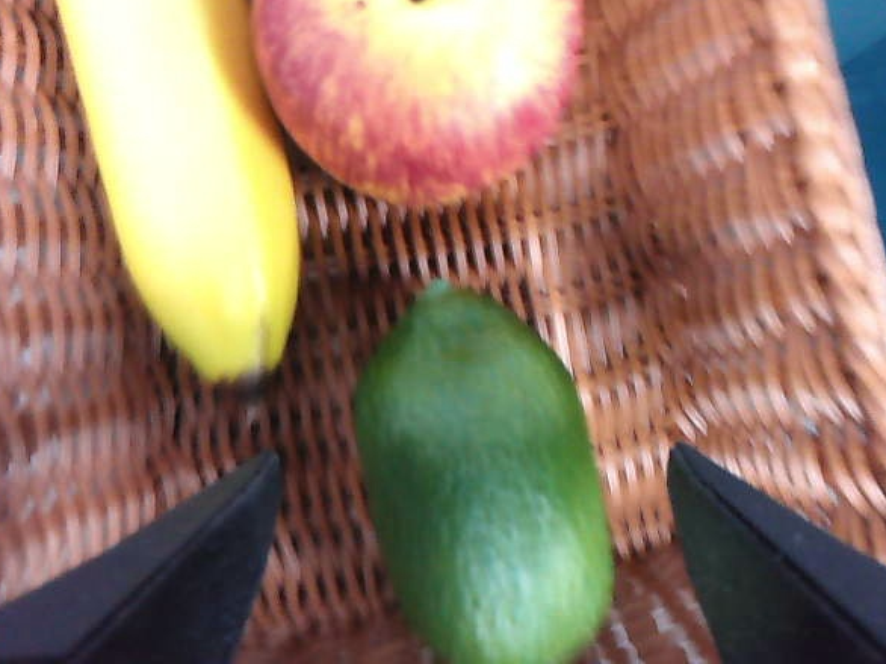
What's the planar correction from the current tool axis to the banana?
left by 6.4 centimetres, up by 5.0 centimetres
From the wrist cam's point of view, where is the avocado relative to the gripper's aim, horizontally and vertically?
right by 0.0 centimetres, down by 0.9 centimetres
Is the gripper going to be short of the avocado even after moving 2 centimetres in the direction it points? Reply YES or NO.
NO
How far does the TCP still need to travel forward to reach the level of the banana?
4.3 centimetres
